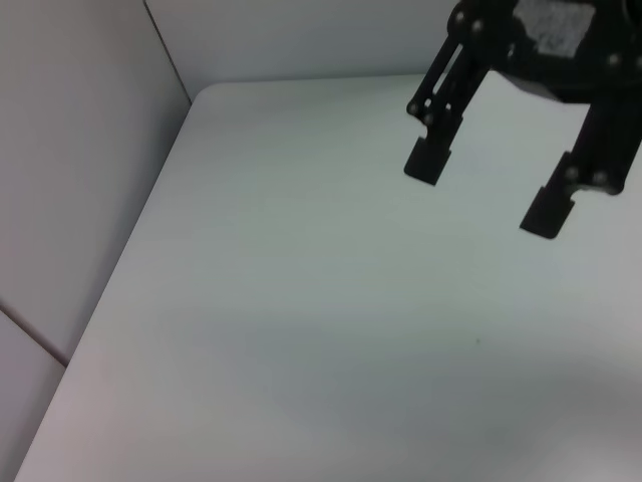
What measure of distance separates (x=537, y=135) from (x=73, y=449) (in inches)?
20.51

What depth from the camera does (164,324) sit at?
0.57 metres

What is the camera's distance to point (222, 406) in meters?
0.51

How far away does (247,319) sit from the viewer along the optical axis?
1.830 feet

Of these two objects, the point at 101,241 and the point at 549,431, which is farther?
the point at 101,241

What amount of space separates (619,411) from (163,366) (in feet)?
1.21

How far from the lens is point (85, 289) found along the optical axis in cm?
63.3

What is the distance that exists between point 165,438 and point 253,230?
220mm

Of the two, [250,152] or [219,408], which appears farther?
[250,152]

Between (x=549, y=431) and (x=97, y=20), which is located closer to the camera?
(x=549, y=431)

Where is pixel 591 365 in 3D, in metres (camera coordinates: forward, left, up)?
(0.481, -0.210, -0.091)

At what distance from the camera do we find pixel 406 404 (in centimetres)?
48.4

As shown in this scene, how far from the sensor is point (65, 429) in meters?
0.53

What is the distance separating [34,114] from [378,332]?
36.2 centimetres

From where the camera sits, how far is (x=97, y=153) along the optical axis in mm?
647

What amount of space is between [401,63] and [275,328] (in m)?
0.41

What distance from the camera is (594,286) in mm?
521

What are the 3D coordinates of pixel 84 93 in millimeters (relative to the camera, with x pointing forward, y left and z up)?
(624, 237, 155)

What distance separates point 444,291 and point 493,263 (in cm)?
5.2

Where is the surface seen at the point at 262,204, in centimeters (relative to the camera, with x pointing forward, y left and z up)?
(64.6, 6.1, 4.6)

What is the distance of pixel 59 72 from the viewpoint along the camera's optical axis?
0.59 metres
